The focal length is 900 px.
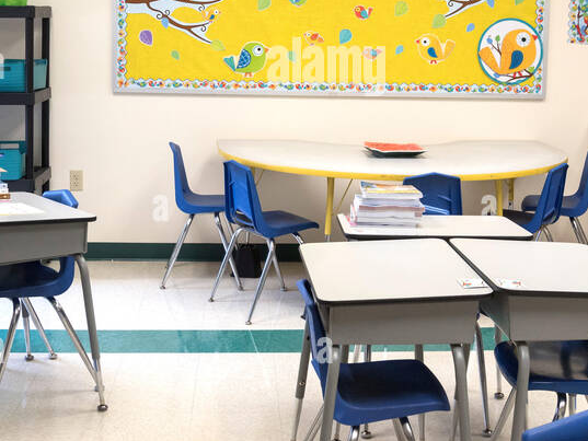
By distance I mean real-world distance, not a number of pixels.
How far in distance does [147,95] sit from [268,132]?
0.85m

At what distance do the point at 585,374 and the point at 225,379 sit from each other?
1.74 meters

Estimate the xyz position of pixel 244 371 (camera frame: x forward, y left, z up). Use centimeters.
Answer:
(429, 22, -69)

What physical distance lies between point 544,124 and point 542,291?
3584 millimetres

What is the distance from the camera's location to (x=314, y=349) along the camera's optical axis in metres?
3.00

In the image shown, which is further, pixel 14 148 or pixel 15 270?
pixel 14 148

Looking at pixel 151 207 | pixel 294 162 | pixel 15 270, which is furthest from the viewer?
pixel 151 207

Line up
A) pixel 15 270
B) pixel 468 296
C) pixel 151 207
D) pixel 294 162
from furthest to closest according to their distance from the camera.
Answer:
pixel 151 207
pixel 294 162
pixel 15 270
pixel 468 296

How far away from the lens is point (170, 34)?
19.4ft

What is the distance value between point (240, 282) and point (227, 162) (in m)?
0.84

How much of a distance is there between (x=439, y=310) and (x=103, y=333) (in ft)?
7.89

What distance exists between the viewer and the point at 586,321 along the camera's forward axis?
2936 mm

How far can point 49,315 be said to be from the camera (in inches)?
200

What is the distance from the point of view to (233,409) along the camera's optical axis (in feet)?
12.7

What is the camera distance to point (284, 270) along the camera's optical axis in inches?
237

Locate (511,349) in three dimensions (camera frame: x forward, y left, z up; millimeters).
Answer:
(3112, -742, -433)

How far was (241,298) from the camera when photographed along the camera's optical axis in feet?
17.8

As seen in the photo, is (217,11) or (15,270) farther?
(217,11)

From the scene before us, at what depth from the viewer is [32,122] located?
18.1 feet

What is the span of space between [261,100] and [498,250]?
299cm

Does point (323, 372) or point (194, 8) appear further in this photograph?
point (194, 8)

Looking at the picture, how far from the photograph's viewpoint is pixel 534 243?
3.52m

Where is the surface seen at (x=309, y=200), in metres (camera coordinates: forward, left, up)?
(6.24, -0.11, 0.14)
